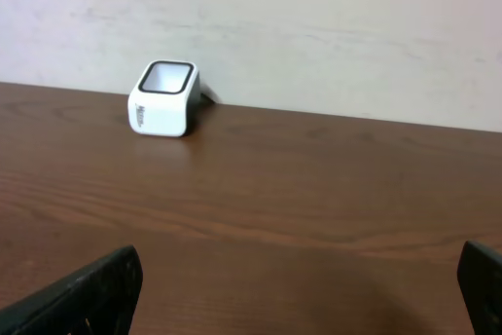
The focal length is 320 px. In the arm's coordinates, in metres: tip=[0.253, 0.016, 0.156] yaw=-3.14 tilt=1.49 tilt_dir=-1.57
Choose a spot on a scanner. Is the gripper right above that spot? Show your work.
Scanner: at (162, 101)
Spot straight below the gripper: below the image
Gap right in the image: about -0.187 m
Gap up in the image: about 0.372 m
Image right, in the arm's axes = (cos(yaw), sin(yaw)) = (cos(-3.14), sin(-3.14)) = (-1.000, -0.002)
Image up, in the arm's axes = (-sin(yaw), cos(yaw)) = (0.002, -1.000)
Move = gap right * image right + gap up * image up = -0.187 * (-1.000, -0.002) + 0.372 * (0.002, -1.000) = (0.188, -0.372) m
Goal = tip + move = (0.253, 0.016) + (0.188, -0.372) = (0.441, -0.356) m
Distance to move = sqrt(0.188^2 + (-0.372)^2) = 0.417 m
Lined up (within 0.02 m)? 0.417 >= 0.02, so no
